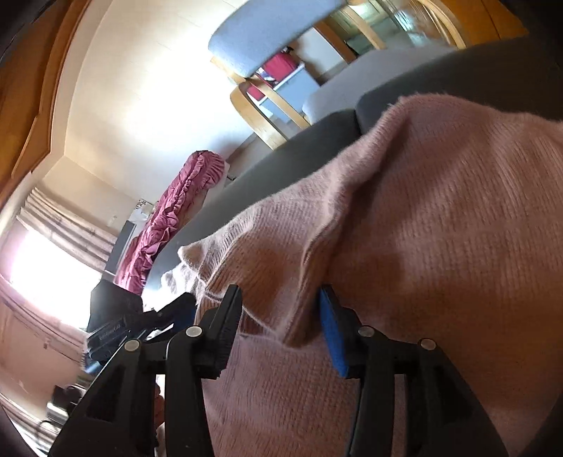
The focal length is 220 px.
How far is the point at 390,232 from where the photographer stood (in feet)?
0.350

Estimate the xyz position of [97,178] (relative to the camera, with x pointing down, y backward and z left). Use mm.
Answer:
(-931, -2552, 2968)

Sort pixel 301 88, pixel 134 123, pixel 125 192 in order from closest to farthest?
pixel 301 88
pixel 134 123
pixel 125 192

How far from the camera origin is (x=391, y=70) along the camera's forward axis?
306 mm

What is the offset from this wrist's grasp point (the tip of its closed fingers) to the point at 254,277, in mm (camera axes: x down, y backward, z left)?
(-10, -6, 16)

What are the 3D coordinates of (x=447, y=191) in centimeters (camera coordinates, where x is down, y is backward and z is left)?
(-2.3, -8.7, -8.9)

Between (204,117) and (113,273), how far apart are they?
7.528 feet

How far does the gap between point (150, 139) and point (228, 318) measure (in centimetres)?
299.1

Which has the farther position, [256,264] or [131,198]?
[131,198]

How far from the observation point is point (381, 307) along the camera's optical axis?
0.320 ft

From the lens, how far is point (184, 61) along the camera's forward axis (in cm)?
154.5

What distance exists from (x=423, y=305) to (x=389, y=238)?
0.134 feet

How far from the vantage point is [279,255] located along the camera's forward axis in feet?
0.454

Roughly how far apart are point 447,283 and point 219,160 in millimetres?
2086

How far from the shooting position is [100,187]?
254.7 cm

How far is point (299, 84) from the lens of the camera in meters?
1.545

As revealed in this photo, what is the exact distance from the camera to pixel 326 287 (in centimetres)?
11.0

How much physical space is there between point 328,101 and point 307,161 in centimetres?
36.0

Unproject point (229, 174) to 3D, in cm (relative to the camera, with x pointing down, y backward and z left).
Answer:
(-67.1, -232.0, 53.9)

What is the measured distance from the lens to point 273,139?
0.340m

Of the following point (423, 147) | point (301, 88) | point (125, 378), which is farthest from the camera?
point (301, 88)

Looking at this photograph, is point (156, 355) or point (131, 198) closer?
point (156, 355)

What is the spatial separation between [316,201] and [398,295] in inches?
3.09

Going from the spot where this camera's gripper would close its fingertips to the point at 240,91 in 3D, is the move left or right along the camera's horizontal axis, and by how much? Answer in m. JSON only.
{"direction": "left", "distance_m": 0.071}

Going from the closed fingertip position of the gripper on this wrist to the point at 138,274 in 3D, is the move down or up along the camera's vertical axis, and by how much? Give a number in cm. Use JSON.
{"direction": "down", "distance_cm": 19.4}

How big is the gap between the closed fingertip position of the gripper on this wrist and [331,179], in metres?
0.081

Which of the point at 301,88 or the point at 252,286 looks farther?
the point at 301,88
